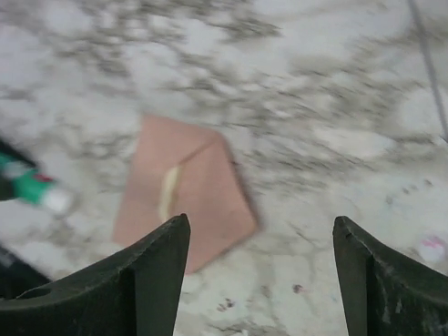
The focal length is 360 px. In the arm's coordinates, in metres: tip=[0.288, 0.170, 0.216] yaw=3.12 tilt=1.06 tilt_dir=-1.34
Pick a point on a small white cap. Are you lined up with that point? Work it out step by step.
Small white cap: pixel (59, 199)
Going straight down, the gripper lands at: (357, 223)
Gap right in the picture ≈ -0.127 m
Gap up in the picture ≈ 0.015 m
Picture right, in the arm's axes = (cos(yaw), sin(yaw)) = (cos(3.12), sin(3.12)) = (-1.000, 0.022)
Picture up, in the arm's axes = (-sin(yaw), cos(yaw)) = (-0.022, -1.000)
Move = gap right * picture right + gap up * picture up = -0.127 * (-1.000, 0.022) + 0.015 * (-0.022, -1.000) = (0.127, -0.018) m
Goal = tip + move = (0.288, 0.170) + (0.127, -0.018) = (0.415, 0.152) m
Distance to move = sqrt(0.127^2 + (-0.018)^2) = 0.128 m
Lined up (within 0.02 m)? 0.128 >= 0.02, so no
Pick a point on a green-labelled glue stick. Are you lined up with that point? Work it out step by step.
Green-labelled glue stick: pixel (39, 190)
Going straight down, the gripper lands at: (357, 223)
Gap right in the picture ≈ -0.135 m
Gap up in the picture ≈ 0.020 m
Picture right, in the arm's axes = (cos(yaw), sin(yaw)) = (cos(3.12), sin(3.12)) = (-1.000, 0.022)
Picture up, in the arm's axes = (-sin(yaw), cos(yaw)) = (-0.022, -1.000)
Move = gap right * picture right + gap up * picture up = -0.135 * (-1.000, 0.022) + 0.020 * (-0.022, -1.000) = (0.135, -0.023) m
Goal = tip + move = (0.288, 0.170) + (0.135, -0.023) = (0.423, 0.147) m
Distance to move = sqrt(0.135^2 + (-0.023)^2) = 0.137 m
Lined up (within 0.02 m)? 0.137 >= 0.02, so no
